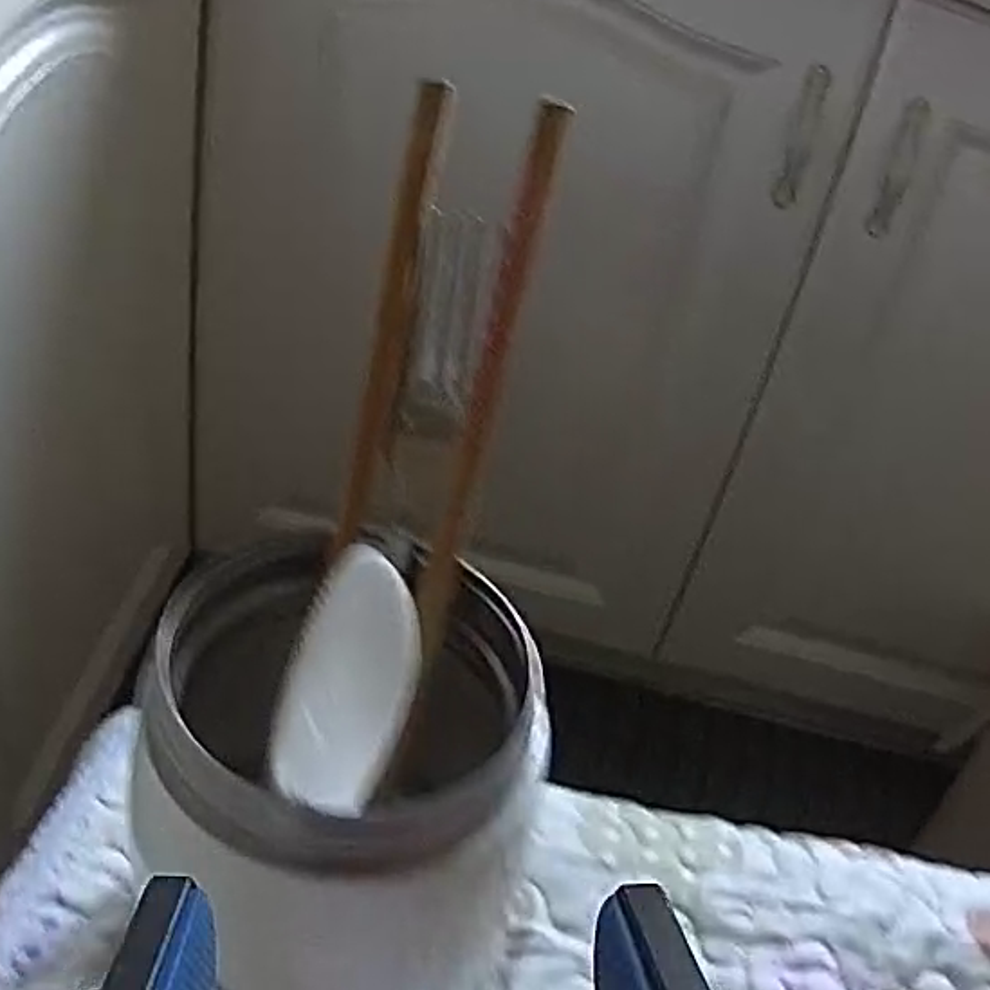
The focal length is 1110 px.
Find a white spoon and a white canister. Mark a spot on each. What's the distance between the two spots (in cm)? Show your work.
White spoon: at (347, 680), depth ≈ 21.7 cm
White canister: at (357, 933), depth ≈ 22.7 cm
Offset across the image ≈ 5.3 cm
Depth offset = 22.7 − 21.7 = 1.0 cm
Distance = √(offset across the image² + depth offset²) = √(5.3² + 1.0²) = 5.4 cm
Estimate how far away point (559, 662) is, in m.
1.084
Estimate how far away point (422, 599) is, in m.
0.248
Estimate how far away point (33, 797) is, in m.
0.799
